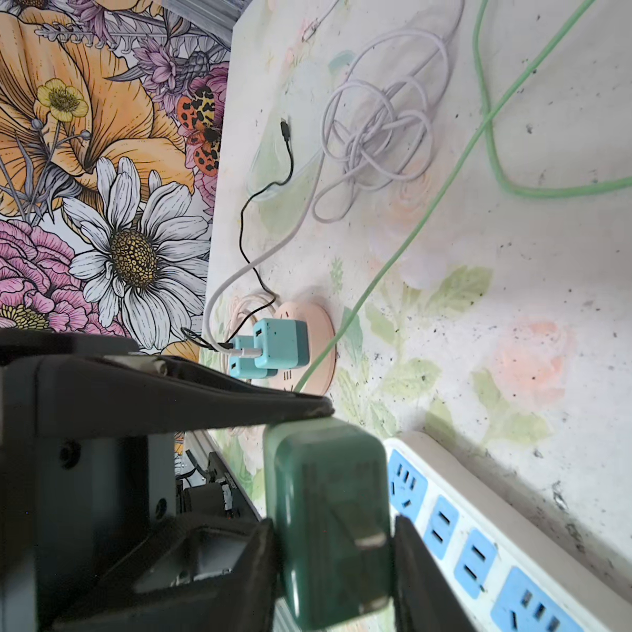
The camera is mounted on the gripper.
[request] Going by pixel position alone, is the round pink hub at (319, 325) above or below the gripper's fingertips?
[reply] Above
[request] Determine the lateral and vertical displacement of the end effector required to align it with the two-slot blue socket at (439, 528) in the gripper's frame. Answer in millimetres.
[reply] Right by 62 millimetres; down by 107 millimetres
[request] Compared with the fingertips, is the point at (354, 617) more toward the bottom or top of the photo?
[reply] Bottom
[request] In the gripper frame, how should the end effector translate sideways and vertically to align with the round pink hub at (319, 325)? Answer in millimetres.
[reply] Left by 18 millimetres; down by 65 millimetres
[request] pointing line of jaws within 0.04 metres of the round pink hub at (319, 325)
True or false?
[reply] False
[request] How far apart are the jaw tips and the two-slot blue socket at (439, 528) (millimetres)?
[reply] 147 millimetres
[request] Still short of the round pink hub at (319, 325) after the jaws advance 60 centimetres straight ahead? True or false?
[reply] False
